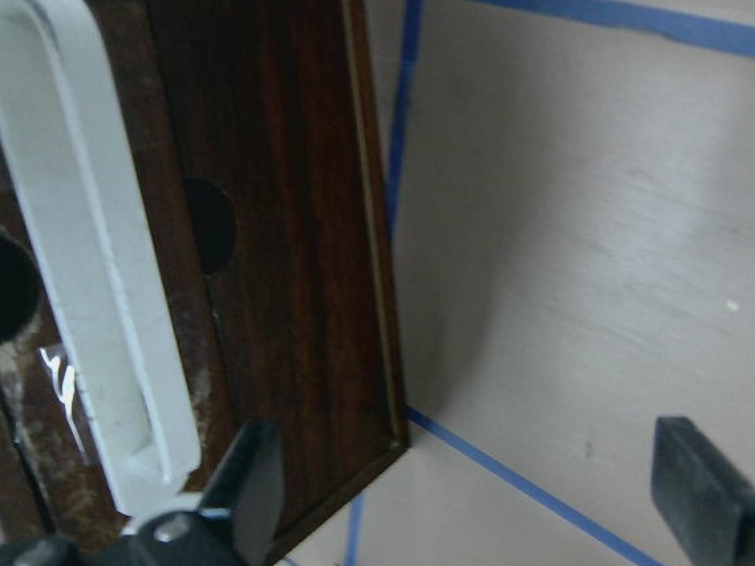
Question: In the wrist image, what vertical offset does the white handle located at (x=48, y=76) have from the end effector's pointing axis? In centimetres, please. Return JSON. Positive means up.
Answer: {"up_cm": 9}

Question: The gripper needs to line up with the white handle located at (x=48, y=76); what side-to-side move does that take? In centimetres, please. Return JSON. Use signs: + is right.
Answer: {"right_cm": -12}

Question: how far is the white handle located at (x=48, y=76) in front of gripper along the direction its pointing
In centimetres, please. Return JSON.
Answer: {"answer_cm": 3}

